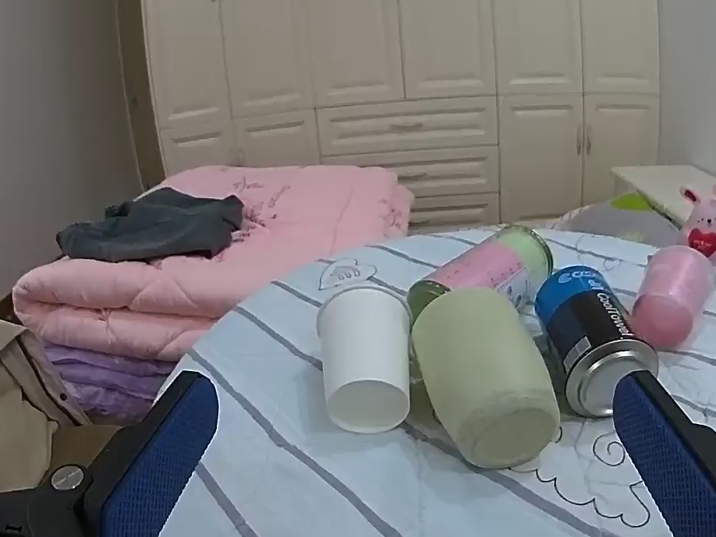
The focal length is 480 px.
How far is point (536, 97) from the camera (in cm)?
201.1
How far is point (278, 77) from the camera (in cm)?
198.7
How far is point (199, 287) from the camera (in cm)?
89.5
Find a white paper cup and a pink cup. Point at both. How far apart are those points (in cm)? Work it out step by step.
White paper cup: at (364, 323), depth ≈ 31.9 cm
Pink cup: at (680, 280), depth ≈ 34.3 cm
Difference in the image plane ≈ 24.8 cm
Depth difference = 34.3 - 31.9 = 2.4 cm
Distance = sqrt(difference in the image plane^2 + depth difference^2) = sqrt(24.8^2 + 2.4^2) = 24.9 cm
